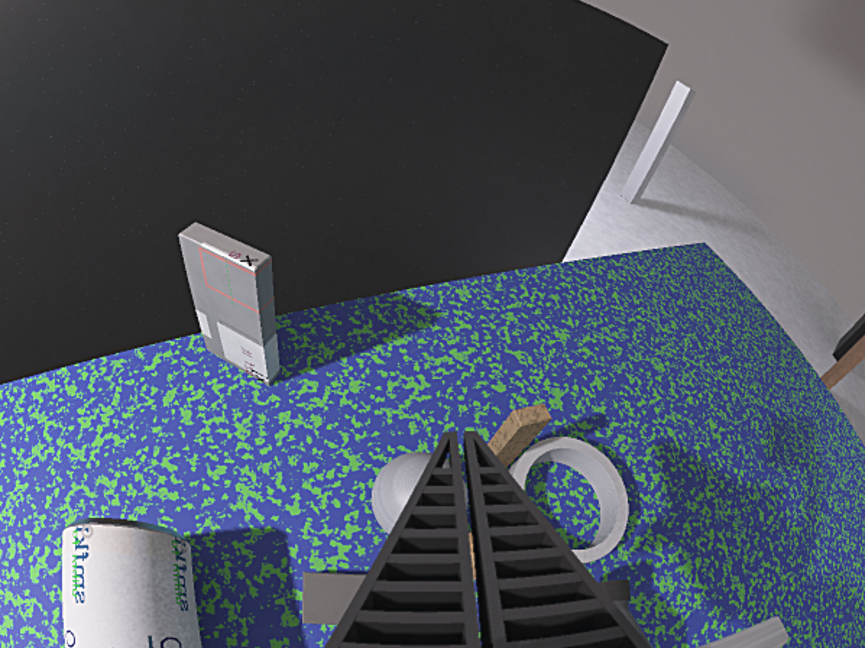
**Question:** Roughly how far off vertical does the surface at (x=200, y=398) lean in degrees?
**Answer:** 90°.

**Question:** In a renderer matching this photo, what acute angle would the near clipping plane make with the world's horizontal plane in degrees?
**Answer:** 44°.

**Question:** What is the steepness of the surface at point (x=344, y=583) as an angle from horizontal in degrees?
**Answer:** 0°.

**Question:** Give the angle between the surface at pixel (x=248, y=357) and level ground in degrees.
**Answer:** 90°.

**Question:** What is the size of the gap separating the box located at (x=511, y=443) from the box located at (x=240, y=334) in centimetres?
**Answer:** 15.7 centimeters.

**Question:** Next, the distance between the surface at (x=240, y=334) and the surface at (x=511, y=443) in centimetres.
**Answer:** 18.7 centimeters.

